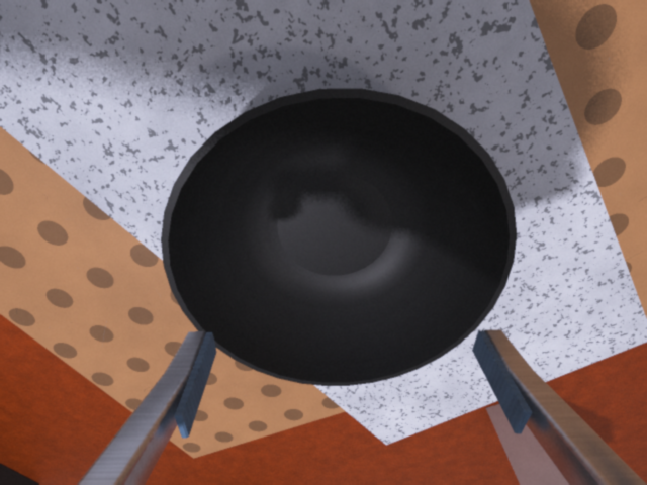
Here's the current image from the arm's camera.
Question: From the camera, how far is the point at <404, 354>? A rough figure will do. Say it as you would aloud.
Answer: Nineteen centimetres

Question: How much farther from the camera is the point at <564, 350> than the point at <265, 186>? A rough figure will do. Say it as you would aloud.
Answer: Seven centimetres

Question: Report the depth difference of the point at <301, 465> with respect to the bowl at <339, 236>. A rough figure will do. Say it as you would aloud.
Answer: One hundred forty-nine centimetres

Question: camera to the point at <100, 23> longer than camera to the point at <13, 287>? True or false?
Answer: False

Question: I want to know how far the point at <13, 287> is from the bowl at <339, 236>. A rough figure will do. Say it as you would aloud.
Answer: Twenty-one centimetres

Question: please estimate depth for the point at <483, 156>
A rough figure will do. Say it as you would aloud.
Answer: Twelve centimetres

